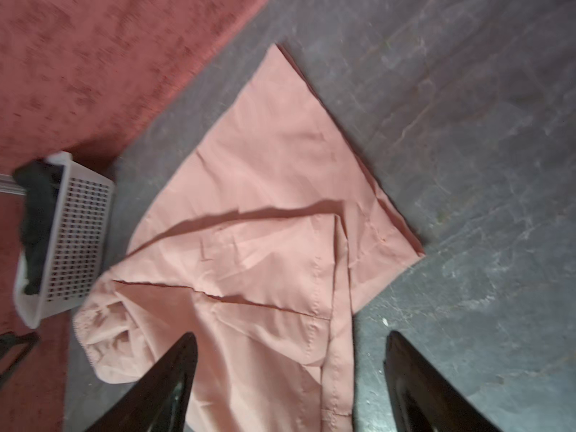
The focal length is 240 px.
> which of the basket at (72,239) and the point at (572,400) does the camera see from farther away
basket at (72,239)
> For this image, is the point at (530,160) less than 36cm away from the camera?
yep
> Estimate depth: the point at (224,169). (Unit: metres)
0.357
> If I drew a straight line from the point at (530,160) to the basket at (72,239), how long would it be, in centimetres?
74.6
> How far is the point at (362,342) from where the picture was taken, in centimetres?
23.2
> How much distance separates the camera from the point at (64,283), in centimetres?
52.7
